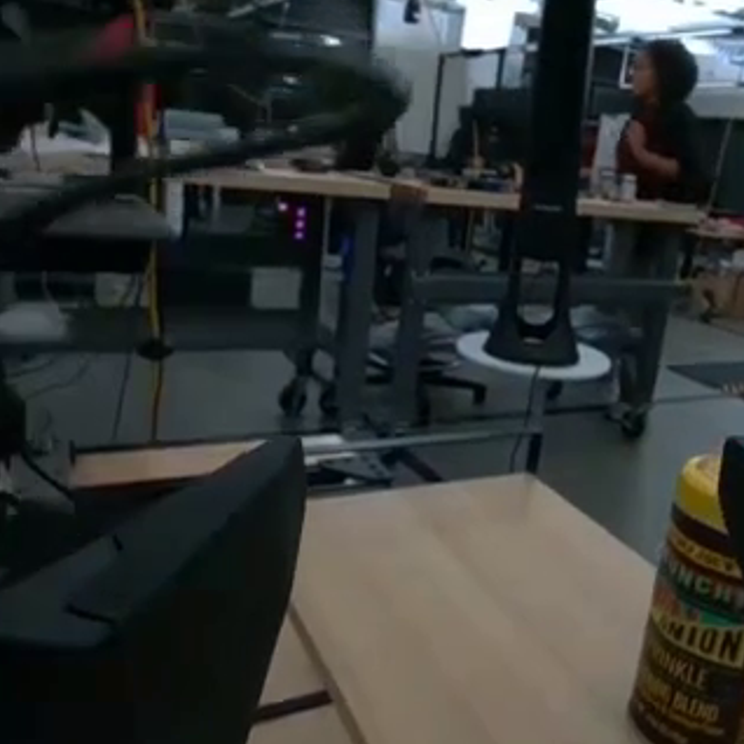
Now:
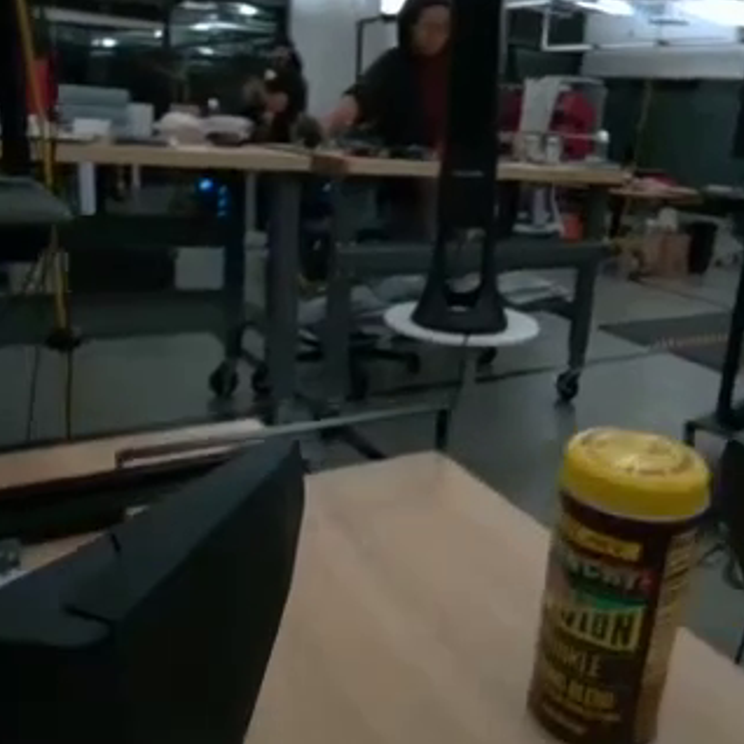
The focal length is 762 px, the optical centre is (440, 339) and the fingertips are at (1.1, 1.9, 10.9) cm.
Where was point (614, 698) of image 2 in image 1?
[718, 711]
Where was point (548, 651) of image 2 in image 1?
[654, 662]
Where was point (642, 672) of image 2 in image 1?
out of view
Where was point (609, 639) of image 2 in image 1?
[717, 654]
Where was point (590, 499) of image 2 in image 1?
[705, 518]
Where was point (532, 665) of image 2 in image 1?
[634, 675]
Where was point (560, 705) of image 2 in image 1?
[663, 716]
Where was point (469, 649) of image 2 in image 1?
[570, 657]
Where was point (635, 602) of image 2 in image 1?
[742, 620]
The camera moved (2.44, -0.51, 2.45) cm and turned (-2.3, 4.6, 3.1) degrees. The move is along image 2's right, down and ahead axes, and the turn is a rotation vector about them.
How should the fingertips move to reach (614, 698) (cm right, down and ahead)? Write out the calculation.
Match in image 1: (718, 711)
Lens distortion: small
With the camera's turn undone = (718, 711) rotated by (2.3, -4.6, -3.1) degrees = (664, 652)
Disparity in x = 664 − 614 = 50 px
Pixels from centre = 664 − 440 = 224 px
Depth = (focal length × move right − pixels from centre × move ahead) / disparity = (762 × 2.44 − 224 × 2.45) / 50 = (1859.28 − 548.8) / 50 = 1310.48 / 50 = 26.2 cm
Right of the camera ≈ 6.0 cm
Down from the camera ≈ 12.5 cm
Offset = (right, down, depth) − fingertips = (6.0, 12.5, 26.2) − (1.1, 1.9, 10.9) = (4.9, 10.6, 15.3) cm
Between the fingers? no
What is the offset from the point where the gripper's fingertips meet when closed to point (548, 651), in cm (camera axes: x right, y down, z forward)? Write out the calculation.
Match in image 1: (654, 662)
Lens distortion: small
With the camera's turn undone = (654, 662) rotated by (2.3, -4.6, -3.1) degrees = (602, 611)
Disparity in x = 602 − 548 = 54 px
Pixels from centre = 602 − 440 = 162 px
Depth = (focal length × move right − pixels from centre × move ahead) / disparity = (762 × 2.44 − 162 × 2.45) / 54 = (1859.28 − 396.9) / 54 = 1462.38 / 54 = 27.1 cm
Right of the camera = (x − centre x) × depth / focal length = (548 − 440) × 27.1 / 762 = 3.8 cm
Down from the camera = (y − centre y) × depth / focal length = (651 − 339) × 27.1 / 762 = 11.1 cm
Offset = (right, down, depth) − fingertips = (3.8, 11.1, 27.1) − (1.1, 1.9, 10.9) = (2.7, 9.2, 16.2) cm
Between the fingers? no
